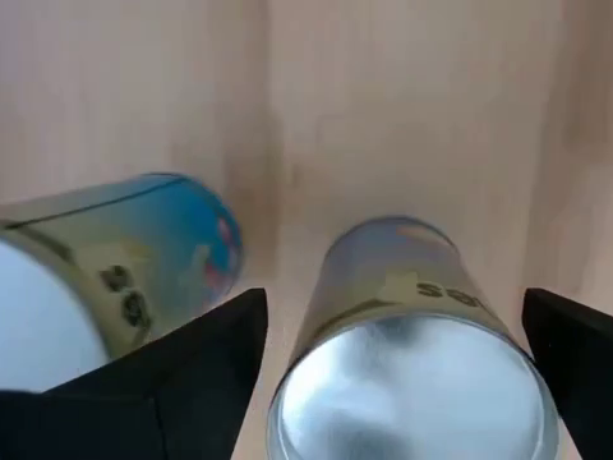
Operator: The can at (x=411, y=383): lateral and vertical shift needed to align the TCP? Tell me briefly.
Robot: Translate 0.0 cm to the right and 0.7 cm down.
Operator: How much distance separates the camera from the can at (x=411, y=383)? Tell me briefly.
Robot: I'd say 9.0 cm.
